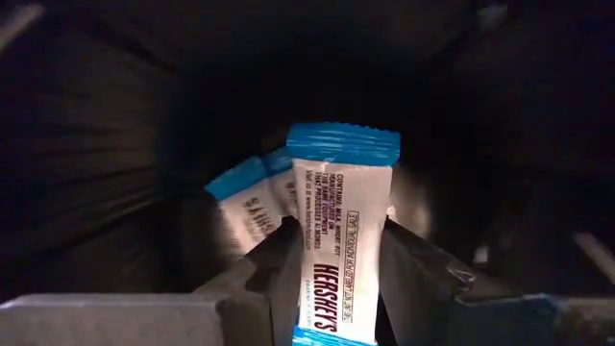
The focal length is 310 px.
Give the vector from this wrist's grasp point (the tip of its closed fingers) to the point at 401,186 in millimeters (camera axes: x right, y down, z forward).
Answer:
(41, -13, 64)

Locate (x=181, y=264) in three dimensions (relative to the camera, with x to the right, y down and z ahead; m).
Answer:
(-0.075, 0.051, 0.180)

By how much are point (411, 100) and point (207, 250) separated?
0.140 metres

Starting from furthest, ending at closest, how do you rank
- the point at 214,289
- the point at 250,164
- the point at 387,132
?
the point at 250,164 → the point at 387,132 → the point at 214,289

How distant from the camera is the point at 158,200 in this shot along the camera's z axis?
0.173m

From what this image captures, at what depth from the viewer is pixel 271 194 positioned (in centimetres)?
16.9

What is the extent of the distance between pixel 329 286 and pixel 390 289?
0.023m

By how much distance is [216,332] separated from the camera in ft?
0.120

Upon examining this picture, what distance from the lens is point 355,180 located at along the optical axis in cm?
8.8

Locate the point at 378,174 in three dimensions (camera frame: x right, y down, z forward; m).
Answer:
(0.019, 0.000, 0.087)

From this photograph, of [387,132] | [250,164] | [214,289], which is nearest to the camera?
[214,289]

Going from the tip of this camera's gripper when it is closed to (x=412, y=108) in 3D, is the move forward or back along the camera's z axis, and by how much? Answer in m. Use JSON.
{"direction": "forward", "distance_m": 0.051}

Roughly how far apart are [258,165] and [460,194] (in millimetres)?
110

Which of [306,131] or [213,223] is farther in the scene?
[213,223]

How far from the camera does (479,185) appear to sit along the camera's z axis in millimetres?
165

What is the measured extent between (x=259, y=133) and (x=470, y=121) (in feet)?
0.360

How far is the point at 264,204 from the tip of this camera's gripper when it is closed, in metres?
0.069

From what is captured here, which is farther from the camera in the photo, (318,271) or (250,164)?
(250,164)

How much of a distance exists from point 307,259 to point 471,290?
5.2 centimetres

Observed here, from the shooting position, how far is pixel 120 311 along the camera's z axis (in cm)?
3.6

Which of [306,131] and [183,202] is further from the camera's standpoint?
[183,202]

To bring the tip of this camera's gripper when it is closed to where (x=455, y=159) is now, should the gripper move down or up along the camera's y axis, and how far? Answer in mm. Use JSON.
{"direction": "up", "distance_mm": 28}

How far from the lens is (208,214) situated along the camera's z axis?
0.177 m

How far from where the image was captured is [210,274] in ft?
0.595

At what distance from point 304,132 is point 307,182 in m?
0.015

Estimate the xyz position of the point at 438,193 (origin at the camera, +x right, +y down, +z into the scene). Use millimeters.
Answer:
(71, 10, 171)

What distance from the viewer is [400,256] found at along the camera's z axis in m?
0.080
